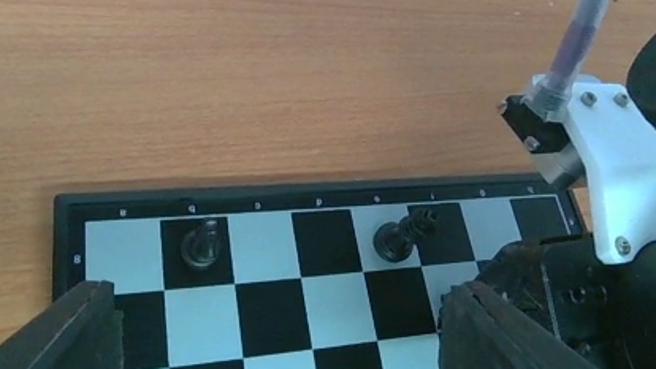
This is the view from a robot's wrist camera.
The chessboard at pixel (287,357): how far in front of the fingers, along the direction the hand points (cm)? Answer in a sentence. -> Measured along the approach axis, the fingertips are short of the chessboard at pixel (287,357) by 12 centimetres.
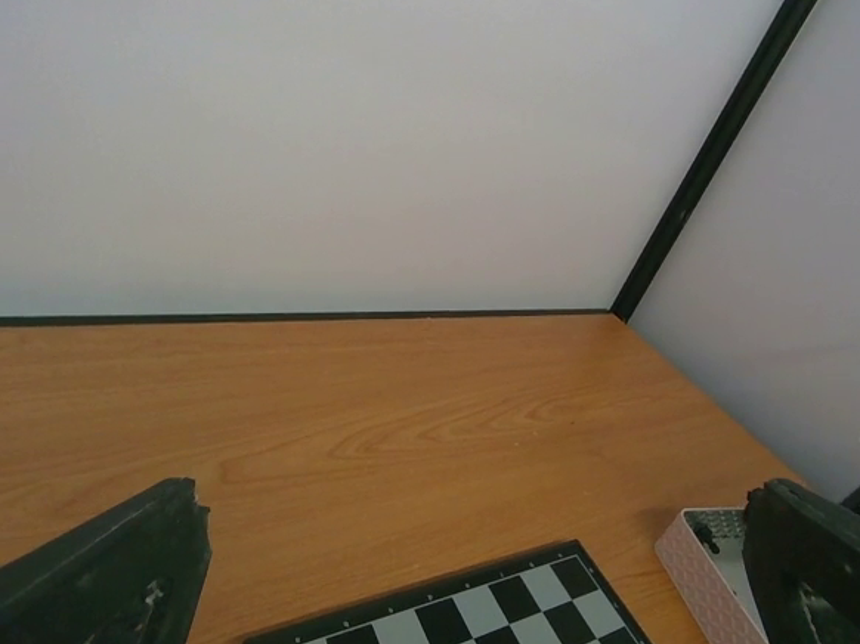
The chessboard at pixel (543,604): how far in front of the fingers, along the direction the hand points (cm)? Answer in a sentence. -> Measured along the approach axis, the fingertips are short of the chessboard at pixel (543,604) by 23 centimetres.
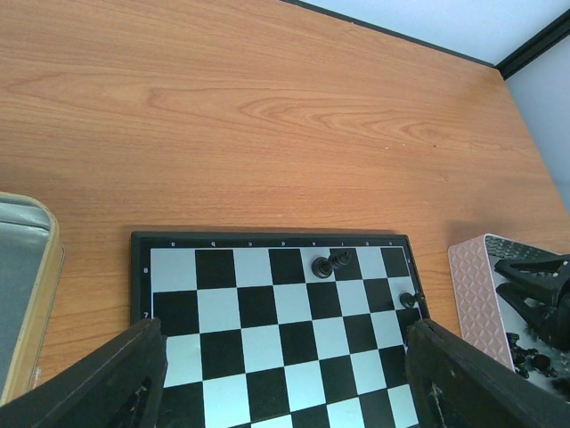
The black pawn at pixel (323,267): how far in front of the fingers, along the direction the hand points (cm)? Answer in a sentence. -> Measured along the approach axis, the fingertips are short of the black pawn at pixel (323,267) by 19 centimetres.
